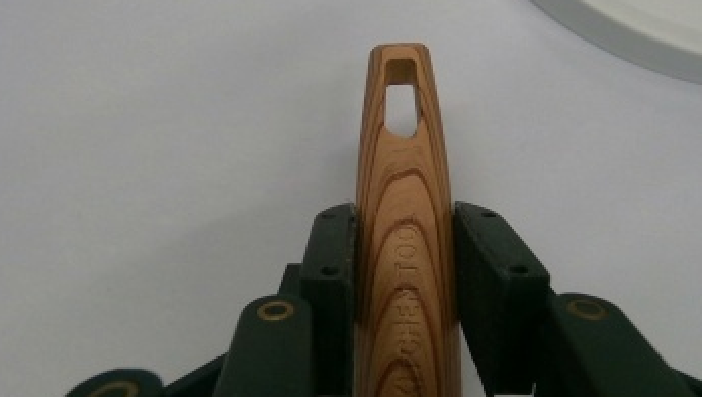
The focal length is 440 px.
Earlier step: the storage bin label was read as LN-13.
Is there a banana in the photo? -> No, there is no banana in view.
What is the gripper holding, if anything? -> A brown wood-grain handle
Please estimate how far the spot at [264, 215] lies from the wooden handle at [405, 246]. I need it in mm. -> About 60 mm.
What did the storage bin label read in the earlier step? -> LN-13
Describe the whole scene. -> Two dark gripper fingers are on either side of a brown, wood-patterned handle that has a slot near its end and raised or engraved lettering. The surface behind it is plain and pale, and the edge of a round, whitish object shows in the top right corner.
